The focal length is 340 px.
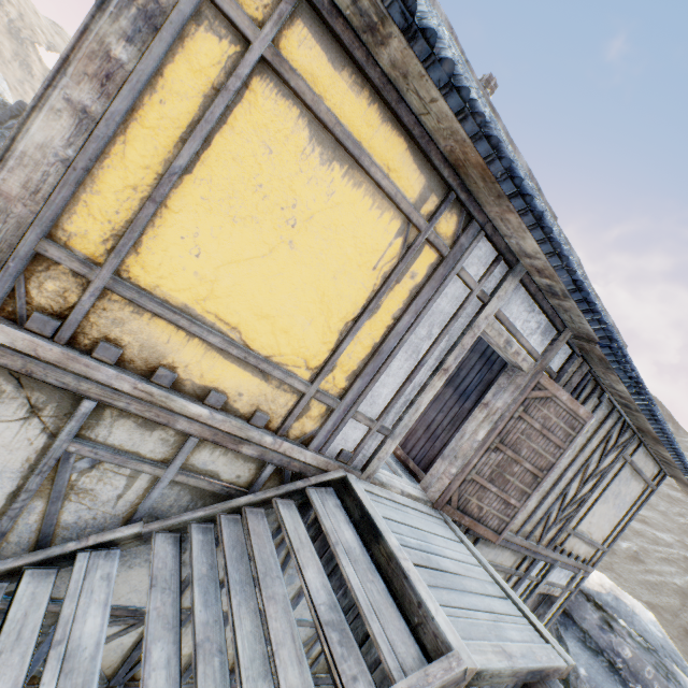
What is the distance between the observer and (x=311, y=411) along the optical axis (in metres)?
3.26

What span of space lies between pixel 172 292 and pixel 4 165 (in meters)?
1.05

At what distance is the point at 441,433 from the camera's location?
568 centimetres

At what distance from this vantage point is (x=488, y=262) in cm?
353

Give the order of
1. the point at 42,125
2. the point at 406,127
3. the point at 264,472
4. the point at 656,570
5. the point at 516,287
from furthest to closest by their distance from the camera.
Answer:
1. the point at 656,570
2. the point at 516,287
3. the point at 264,472
4. the point at 406,127
5. the point at 42,125

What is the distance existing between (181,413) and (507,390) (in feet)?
12.6

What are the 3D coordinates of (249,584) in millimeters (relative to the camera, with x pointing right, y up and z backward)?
(-681, -1739, -2490)

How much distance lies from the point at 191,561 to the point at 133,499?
72 cm

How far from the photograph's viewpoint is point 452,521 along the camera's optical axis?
4320 millimetres

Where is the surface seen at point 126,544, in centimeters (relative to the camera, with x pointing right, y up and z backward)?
(-172, -159, -272)

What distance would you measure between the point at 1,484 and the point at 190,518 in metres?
1.29

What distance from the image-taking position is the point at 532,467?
181 inches

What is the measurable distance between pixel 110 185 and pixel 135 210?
178mm

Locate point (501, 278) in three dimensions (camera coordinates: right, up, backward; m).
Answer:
(1.68, 0.69, -3.67)

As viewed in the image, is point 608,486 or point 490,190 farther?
point 608,486

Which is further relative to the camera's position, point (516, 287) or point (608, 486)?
point (608, 486)

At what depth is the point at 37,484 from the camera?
7.97 ft

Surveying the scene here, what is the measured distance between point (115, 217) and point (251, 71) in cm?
125

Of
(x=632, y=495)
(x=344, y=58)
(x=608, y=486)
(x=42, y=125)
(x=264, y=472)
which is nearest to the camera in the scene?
(x=42, y=125)

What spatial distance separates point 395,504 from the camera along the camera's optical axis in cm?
371

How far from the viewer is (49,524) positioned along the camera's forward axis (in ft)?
8.51

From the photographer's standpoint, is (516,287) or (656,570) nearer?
(516,287)

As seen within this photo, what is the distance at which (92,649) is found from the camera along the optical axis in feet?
6.77
